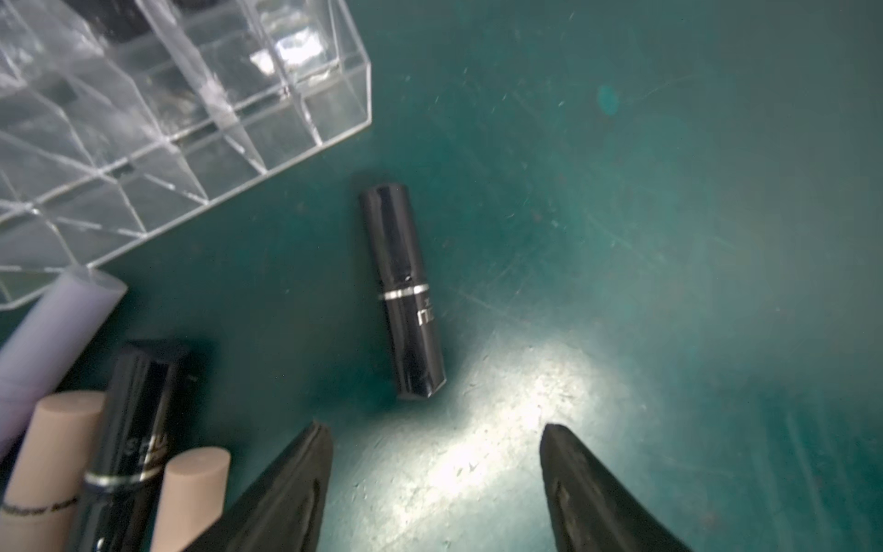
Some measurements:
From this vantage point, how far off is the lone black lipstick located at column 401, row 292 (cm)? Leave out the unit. 11.5
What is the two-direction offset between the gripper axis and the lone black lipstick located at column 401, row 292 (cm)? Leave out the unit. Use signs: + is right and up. (-1.3, 2.8)
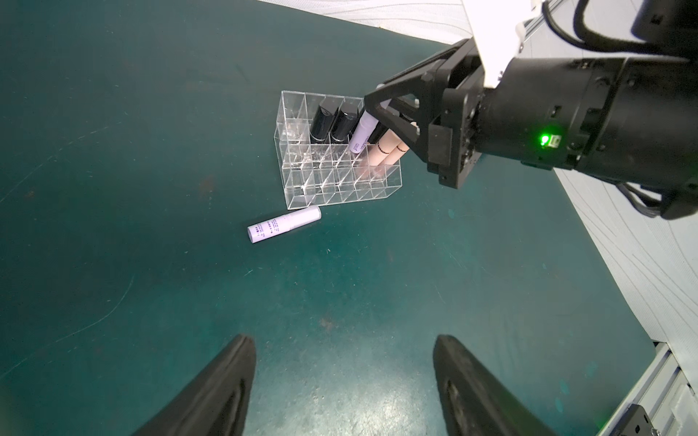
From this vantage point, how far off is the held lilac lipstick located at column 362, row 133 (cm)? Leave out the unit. 23.2
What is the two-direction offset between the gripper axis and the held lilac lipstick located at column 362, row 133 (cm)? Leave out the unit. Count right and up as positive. (1.7, 4.4)
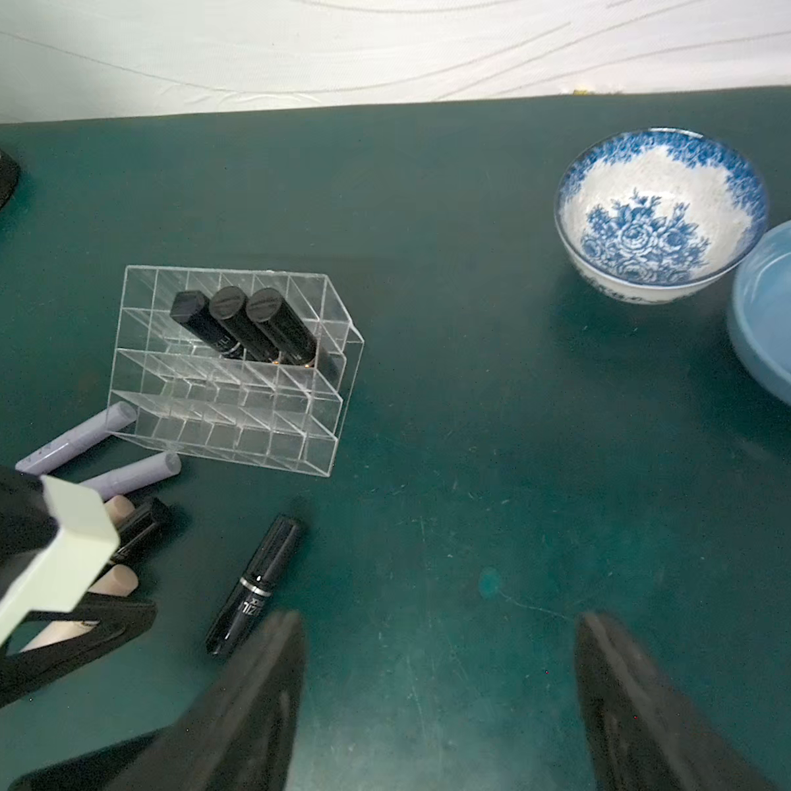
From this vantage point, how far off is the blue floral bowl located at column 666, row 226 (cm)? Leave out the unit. 30.7
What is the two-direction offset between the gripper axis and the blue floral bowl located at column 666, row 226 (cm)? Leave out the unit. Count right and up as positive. (16.1, 4.3)
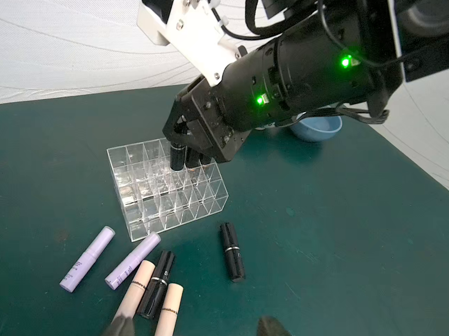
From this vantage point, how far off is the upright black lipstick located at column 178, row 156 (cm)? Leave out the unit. 27.4
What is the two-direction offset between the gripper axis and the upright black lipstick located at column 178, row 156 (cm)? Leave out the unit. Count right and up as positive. (-2.0, 0.3)
